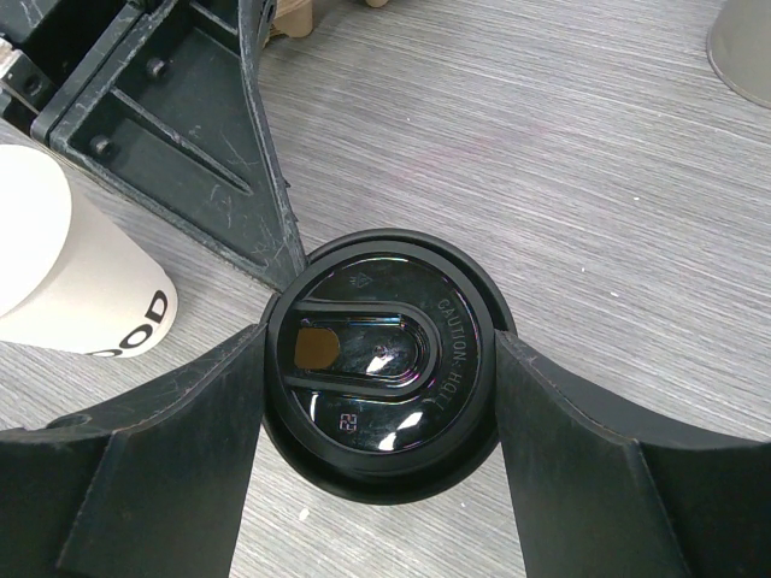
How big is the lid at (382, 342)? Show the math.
Actual span ≈ 8.1 cm
Opposite edges: (378, 502), (385, 236)
Span in pixels = sqrt((385 - 378)^2 + (502 - 236)^2) = 266 px
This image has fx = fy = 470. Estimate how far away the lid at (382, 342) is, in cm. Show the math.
Distance = focal length * actual span / span in pixels = 470 * 8.1 / 266 = 14.3 cm
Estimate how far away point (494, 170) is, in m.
0.31
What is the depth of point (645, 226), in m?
0.28
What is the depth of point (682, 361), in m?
0.25
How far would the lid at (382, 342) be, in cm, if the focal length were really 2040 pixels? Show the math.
Distance = focal length * actual span / span in pixels = 2040 * 8.1 / 266 = 62.1 cm
